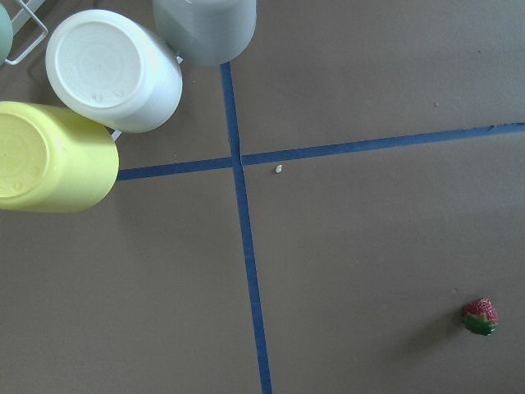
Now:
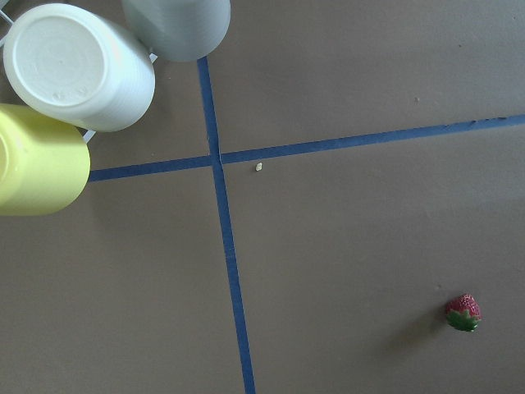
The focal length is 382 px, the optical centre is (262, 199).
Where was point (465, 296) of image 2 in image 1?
[482, 300]
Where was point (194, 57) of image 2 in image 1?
[219, 61]
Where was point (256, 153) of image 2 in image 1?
[276, 156]
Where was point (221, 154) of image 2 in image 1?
[242, 156]
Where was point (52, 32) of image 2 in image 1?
[92, 37]
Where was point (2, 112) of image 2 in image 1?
[43, 112]
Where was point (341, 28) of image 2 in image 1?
[361, 33]
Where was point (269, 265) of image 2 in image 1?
[287, 266]
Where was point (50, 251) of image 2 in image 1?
[75, 248]
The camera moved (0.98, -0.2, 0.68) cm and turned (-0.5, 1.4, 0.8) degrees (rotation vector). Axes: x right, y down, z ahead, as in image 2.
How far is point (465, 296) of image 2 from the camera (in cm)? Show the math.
Match in image 1: (482, 300)
Lens distortion: small
Without the rotation = (482, 300) rotated by (0.5, -1.4, -0.8) degrees = (471, 292)
Disparity in x = 471 − 465 = 6 px, too small to triangulate
Depth ≈ 38.5 cm
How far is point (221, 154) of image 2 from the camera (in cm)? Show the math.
Match in image 1: (242, 156)
Lens distortion: small
Without the rotation = (242, 156) rotated by (0.5, -1.4, -0.8) degrees = (232, 153)
Disparity in x = 232 − 221 = 11 px
Pixels from centre = 232 − 262 = -30 px
Depth = (focal length × move right − pixels from centre × move ahead) ÷ disparity = (382 × 0.98 − (-30) × 0.68) ÷ 11 = (374.36 − (-20.4)) ÷ 11 = 394.76 ÷ 11 = 35.9 cm
